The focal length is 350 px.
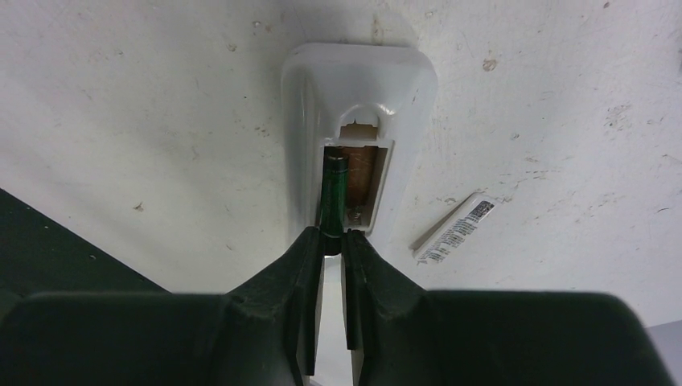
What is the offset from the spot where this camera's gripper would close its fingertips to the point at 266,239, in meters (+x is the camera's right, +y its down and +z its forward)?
(-0.035, 0.007, 0.038)

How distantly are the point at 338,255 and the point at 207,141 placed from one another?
7.2cm

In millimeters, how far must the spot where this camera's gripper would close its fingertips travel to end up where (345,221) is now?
10

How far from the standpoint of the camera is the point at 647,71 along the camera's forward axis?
13.7cm

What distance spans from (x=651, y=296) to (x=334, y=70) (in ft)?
1.437

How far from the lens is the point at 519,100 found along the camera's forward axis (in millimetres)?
139

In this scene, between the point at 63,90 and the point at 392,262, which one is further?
the point at 392,262

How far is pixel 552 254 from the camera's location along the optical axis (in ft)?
0.821

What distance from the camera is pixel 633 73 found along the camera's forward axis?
137 millimetres

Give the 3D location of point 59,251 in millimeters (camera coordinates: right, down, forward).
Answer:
(-138, 29, 171)

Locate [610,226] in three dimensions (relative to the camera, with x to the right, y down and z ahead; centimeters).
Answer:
(18.1, 2.3, 23.0)

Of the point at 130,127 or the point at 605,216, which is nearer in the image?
the point at 130,127

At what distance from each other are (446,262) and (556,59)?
0.477 feet

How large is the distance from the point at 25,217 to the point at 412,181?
0.174m

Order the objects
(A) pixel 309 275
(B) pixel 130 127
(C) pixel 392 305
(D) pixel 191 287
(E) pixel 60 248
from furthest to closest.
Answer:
1. (D) pixel 191 287
2. (E) pixel 60 248
3. (B) pixel 130 127
4. (A) pixel 309 275
5. (C) pixel 392 305

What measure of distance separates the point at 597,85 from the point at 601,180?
0.244ft

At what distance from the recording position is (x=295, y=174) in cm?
12.7

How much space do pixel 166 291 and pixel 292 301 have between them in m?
0.174

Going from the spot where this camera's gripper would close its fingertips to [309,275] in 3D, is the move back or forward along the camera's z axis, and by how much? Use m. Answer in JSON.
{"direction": "back", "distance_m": 0.048}

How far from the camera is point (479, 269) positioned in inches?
9.93

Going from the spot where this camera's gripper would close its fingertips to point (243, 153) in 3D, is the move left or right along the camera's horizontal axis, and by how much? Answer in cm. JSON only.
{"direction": "left", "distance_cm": 3.5}

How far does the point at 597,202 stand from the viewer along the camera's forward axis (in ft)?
0.672

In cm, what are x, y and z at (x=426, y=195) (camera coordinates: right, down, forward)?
(4.5, 0.2, 17.8)

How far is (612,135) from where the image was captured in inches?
6.40

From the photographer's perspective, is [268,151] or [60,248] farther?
[60,248]

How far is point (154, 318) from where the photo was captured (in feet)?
0.106

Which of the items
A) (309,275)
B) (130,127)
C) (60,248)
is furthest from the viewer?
(60,248)
